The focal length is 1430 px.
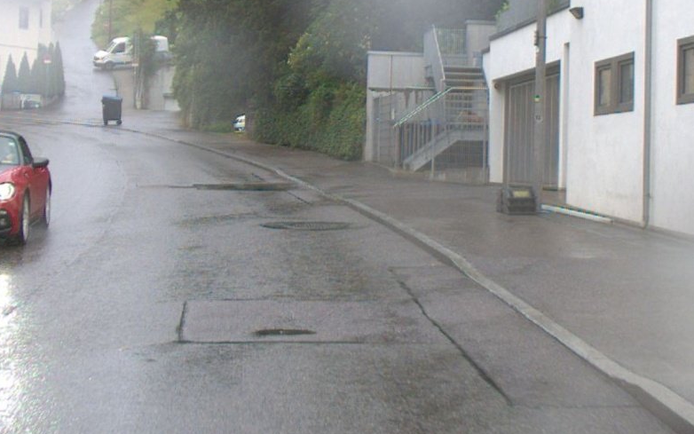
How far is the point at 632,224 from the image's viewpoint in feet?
60.5

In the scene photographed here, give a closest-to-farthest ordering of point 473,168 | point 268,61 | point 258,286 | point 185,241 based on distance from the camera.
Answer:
point 258,286 → point 185,241 → point 473,168 → point 268,61

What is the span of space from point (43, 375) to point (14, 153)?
803 centimetres

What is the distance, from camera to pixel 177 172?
111 ft

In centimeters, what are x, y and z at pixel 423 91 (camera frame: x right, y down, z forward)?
(205, -319, 3809)

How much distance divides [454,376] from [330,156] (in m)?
33.4

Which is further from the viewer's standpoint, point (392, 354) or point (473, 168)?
point (473, 168)

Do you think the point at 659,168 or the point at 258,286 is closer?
the point at 258,286

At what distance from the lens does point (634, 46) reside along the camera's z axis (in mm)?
18444

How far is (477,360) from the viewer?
357 inches

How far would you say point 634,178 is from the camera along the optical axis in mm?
18421

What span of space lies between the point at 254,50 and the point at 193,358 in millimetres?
40493

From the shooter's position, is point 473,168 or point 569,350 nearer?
point 569,350

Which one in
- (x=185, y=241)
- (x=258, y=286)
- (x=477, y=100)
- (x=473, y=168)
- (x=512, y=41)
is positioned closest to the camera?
(x=258, y=286)

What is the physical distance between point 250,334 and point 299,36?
131 feet

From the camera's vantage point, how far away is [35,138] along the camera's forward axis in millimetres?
15981

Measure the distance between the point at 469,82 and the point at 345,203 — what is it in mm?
15161

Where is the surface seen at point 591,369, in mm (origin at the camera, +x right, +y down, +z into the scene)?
(1450, 858, 8579)

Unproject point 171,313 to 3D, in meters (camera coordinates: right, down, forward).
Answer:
(-1.35, 0.71, 11.07)

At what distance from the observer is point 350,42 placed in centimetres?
3938

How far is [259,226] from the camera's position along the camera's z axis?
18.7 m

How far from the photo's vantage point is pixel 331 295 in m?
12.0

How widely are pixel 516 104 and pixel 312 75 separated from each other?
14021 mm
